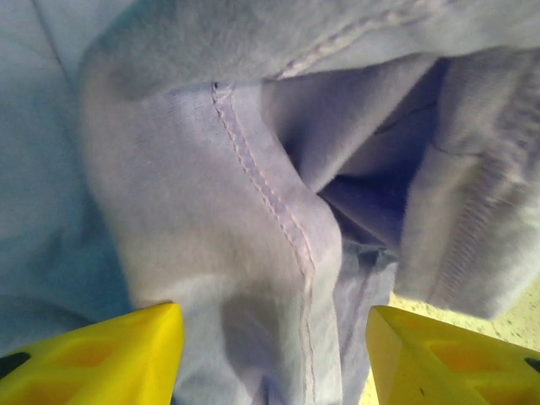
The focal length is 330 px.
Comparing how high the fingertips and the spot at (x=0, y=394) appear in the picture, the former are higher.
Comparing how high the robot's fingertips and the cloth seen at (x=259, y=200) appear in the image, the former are lower.
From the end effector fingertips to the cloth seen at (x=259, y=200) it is 35 millimetres.
